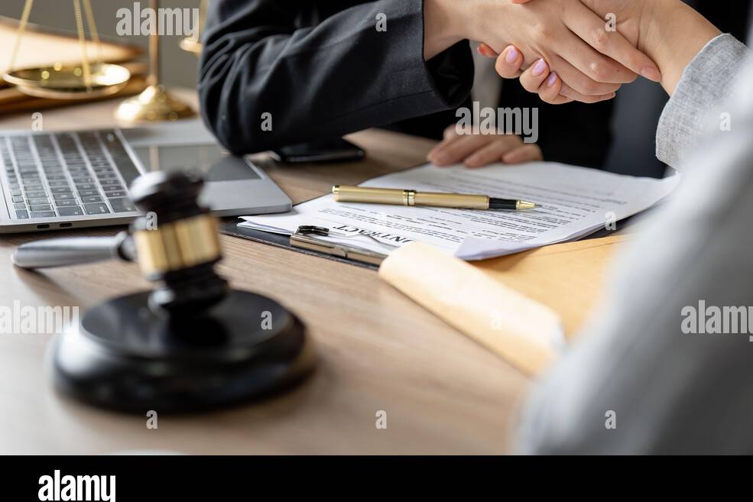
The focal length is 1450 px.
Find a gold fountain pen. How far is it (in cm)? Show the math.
Pixel: (426, 198)
Edges: (331, 192), (533, 205)
Span in the image = √((533 - 331)² + (205 - 192)²) = 202 px
Actual span ≈ 14.3 cm
Depth = focal length · actual span / span in the image = 1450 · 14.3 / 202 = 102.6 cm
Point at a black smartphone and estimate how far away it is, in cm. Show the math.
Pixel: (319, 152)
Edges: (271, 155), (363, 150)
Span in the image = √((363 - 271)² + (155 - 150)²) = 92 px
Actual span ≈ 7.4 cm
Depth = focal length · actual span / span in the image = 1450 · 7.4 / 92 = 116.6 cm
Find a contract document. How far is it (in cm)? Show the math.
Pixel: (479, 228)
Edges: (241, 225), (673, 189)
Span in the image = √((673 - 241)² + (225 - 189)²) = 433 px
Actual span ≈ 29.9 cm
Depth = focal length · actual span / span in the image = 1450 · 29.9 / 433 = 100.1 cm
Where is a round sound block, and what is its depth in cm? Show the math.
Pixel: (181, 355)
Edges: (52, 364), (310, 348)
Span in the image = √((310 - 52)² + (364 - 348)²) = 258 px
Actual span ≈ 13.4 cm
Depth = focal length · actual span / span in the image = 1450 · 13.4 / 258 = 75.3 cm
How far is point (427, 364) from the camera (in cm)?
79.7
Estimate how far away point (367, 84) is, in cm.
110.1
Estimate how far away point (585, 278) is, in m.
0.884
